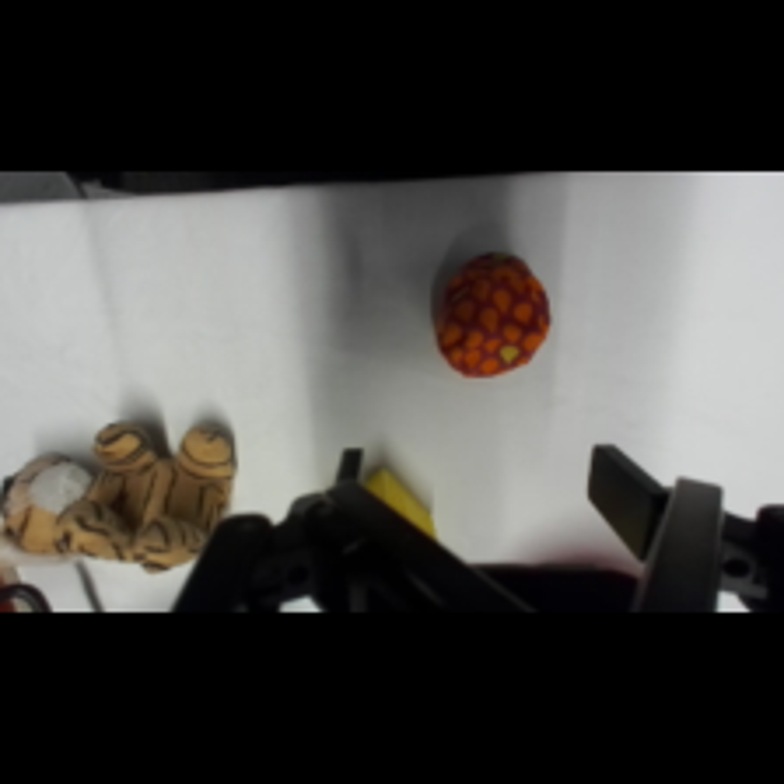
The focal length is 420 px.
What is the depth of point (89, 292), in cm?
25.6
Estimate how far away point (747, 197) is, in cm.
26.1
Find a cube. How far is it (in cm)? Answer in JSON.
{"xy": [404, 498], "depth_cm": 28.7}
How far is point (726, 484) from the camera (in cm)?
31.4
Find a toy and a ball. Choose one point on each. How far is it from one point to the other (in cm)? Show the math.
Toy: pixel (131, 495), depth ≈ 25.7 cm
Ball: pixel (491, 316), depth ≈ 22.2 cm
Offset in the image plane ≈ 23.4 cm
Depth offset = 25.7 − 22.2 = 3.5 cm
Distance = √(offset in the image plane² + depth offset²) = √(23.4² + 3.5²) = 23.7 cm
